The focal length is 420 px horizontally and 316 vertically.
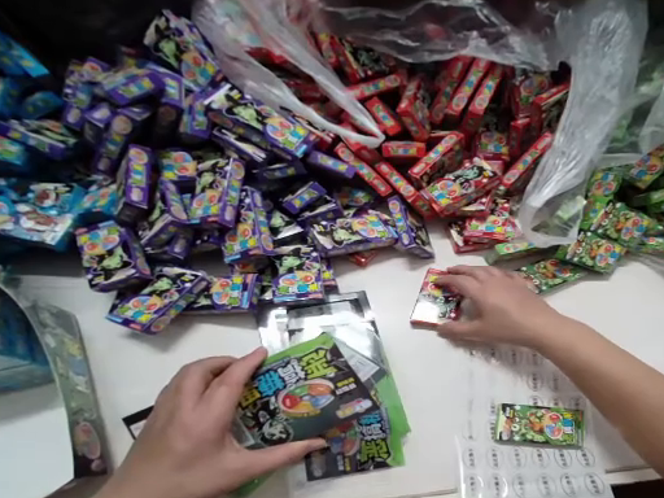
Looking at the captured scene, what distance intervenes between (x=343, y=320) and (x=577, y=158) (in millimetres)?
286

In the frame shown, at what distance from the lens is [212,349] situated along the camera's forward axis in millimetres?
431

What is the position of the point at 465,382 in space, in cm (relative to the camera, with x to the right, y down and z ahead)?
(12.3, 16.6, 36.6)

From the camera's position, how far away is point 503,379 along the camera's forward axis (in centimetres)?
36.0

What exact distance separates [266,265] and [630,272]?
0.41 meters

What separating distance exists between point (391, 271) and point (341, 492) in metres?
0.29

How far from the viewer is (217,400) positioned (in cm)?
28.6

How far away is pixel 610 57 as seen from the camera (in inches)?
13.57

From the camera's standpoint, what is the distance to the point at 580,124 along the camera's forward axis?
1.119ft

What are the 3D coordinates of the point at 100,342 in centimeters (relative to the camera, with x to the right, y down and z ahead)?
(-20.7, 12.1, 45.5)

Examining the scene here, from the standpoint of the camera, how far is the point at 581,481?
273 mm

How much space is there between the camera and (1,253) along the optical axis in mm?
521

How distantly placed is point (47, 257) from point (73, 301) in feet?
0.21

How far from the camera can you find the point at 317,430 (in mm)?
288

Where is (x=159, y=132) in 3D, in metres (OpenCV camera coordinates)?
(-0.148, -0.134, 0.512)

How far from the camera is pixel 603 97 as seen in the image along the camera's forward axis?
13.31 inches
